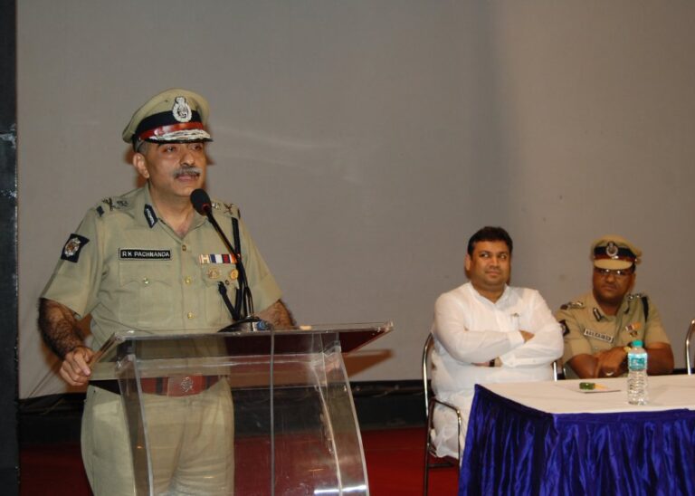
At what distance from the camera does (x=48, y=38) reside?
18.7 feet

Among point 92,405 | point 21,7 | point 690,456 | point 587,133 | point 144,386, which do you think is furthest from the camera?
point 587,133

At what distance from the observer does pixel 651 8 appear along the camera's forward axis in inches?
273

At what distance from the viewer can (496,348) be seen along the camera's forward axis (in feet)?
13.9

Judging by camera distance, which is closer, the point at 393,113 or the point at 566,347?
the point at 566,347

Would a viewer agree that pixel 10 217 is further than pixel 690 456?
No

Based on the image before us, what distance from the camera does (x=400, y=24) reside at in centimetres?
637

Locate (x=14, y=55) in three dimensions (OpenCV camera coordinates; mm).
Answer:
(-914, -527, 2221)

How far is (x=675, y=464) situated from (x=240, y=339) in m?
1.84

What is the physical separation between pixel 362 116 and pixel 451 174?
2.79ft

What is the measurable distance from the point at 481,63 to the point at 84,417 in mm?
4917

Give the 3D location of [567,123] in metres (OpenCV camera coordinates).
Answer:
(1.83, -1.04, 6.74)

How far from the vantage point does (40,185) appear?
5.73 metres

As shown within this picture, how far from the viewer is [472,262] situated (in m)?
4.70

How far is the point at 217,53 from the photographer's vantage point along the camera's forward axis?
6.00 metres

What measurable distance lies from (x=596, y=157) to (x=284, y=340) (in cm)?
527

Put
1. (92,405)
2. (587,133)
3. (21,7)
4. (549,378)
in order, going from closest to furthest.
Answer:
(92,405) < (549,378) < (21,7) < (587,133)

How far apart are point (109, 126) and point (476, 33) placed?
9.78 feet

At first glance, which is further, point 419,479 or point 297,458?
point 419,479

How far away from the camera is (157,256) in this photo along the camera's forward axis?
2770 millimetres

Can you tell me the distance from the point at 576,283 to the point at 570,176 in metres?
0.89

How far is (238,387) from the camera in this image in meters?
2.09

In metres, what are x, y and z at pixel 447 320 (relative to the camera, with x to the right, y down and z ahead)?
(0.54, 0.40, 4.41)
